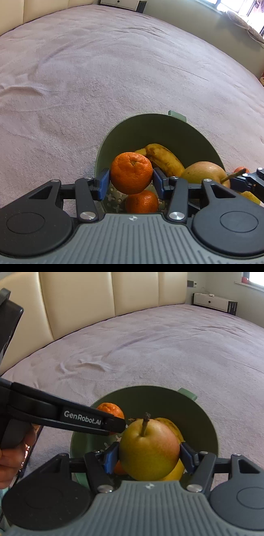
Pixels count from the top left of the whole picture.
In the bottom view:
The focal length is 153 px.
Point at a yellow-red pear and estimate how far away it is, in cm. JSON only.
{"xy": [149, 450], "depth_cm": 10.9}
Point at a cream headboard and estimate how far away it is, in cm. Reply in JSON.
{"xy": [91, 302], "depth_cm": 72.6}
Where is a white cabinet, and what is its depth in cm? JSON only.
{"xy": [213, 302], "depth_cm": 134.8}
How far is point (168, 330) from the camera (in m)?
0.667
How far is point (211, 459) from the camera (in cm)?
8.6
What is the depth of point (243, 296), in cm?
128.3
